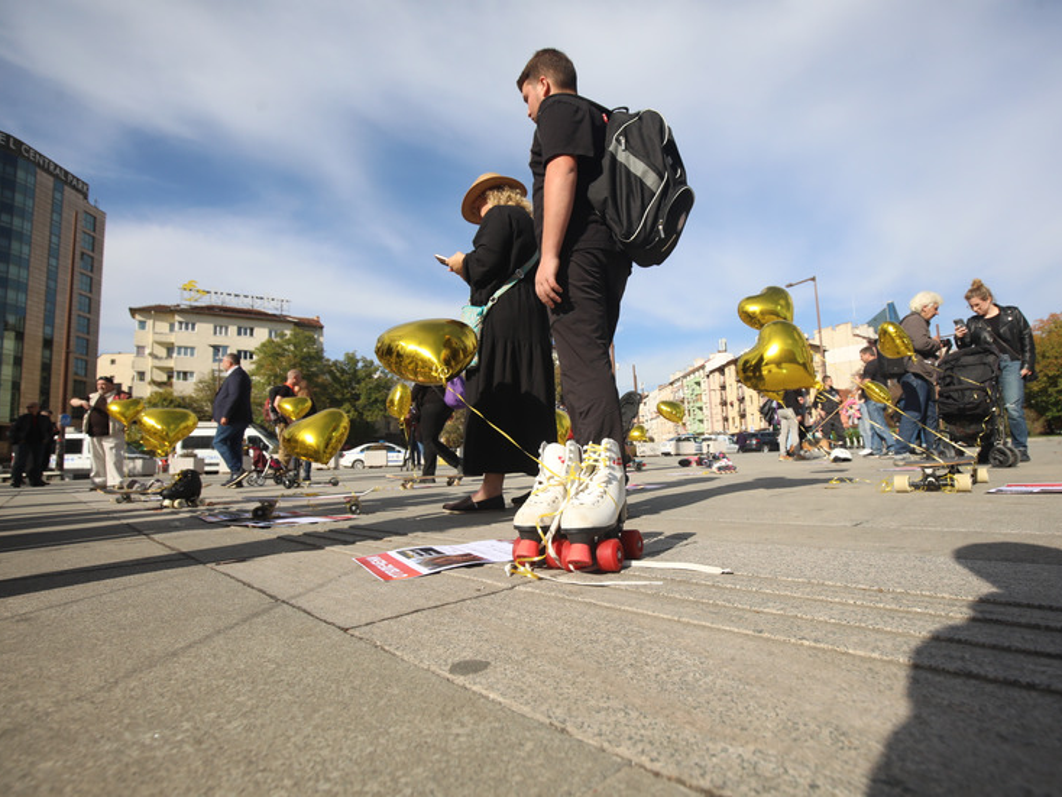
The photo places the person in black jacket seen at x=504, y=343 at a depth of 3.3m.
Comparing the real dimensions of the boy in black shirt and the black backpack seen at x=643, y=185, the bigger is the boy in black shirt.
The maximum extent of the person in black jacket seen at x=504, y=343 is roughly 1.5m.
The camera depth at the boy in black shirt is 2.2m.
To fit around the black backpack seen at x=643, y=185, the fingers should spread 0.3m.
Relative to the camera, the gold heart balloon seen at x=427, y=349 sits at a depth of 2.5m.
